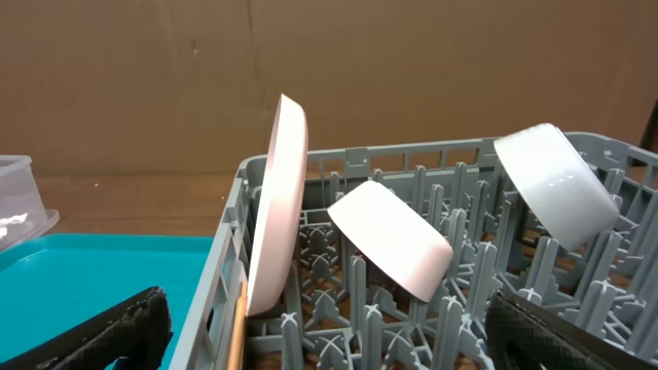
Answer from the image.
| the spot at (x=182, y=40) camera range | 543mm |
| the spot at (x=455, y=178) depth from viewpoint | 447mm |
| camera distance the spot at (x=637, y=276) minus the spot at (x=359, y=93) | -254mm |
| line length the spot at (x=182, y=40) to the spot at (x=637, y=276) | 661mm |
